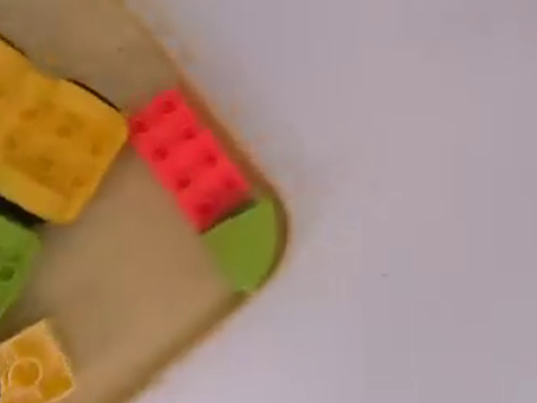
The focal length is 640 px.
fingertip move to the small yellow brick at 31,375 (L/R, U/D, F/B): 11 cm to the left, 14 cm down, 12 cm forward.
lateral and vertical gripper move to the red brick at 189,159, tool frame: 5 cm to the left, 8 cm down.
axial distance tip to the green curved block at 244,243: 16 cm.
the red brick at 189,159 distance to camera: 30 cm.
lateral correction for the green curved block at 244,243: Left.
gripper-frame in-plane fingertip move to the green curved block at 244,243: 2 cm to the left, 10 cm down.
